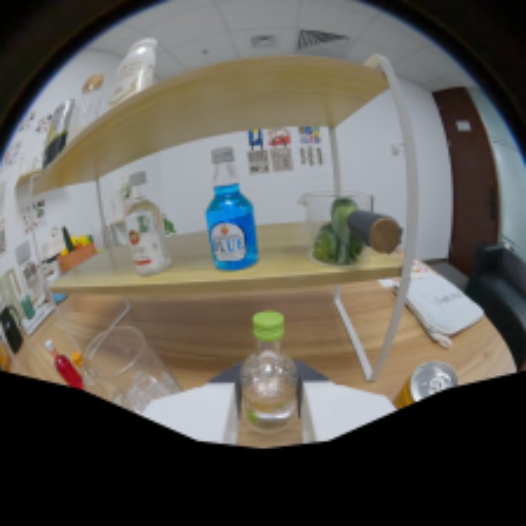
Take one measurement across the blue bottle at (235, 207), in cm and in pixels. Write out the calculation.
Actual span ≈ 3.5 cm
Edge pixels: (208, 211), (253, 206)
Span in the image = √((253 - 208)² + (211 - 206)²) = 45 px
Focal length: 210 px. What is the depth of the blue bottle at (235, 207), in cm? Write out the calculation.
Distance from the camera = focal length × actual span / span in the image = 210 × 3.5 / 45 = 16.3 cm
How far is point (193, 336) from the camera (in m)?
0.323
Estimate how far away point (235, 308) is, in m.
0.397
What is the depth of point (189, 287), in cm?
15.4
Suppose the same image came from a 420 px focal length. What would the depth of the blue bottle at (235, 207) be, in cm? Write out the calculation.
Distance from the camera = focal length × actual span / span in the image = 420 × 3.5 / 45 = 32.7 cm
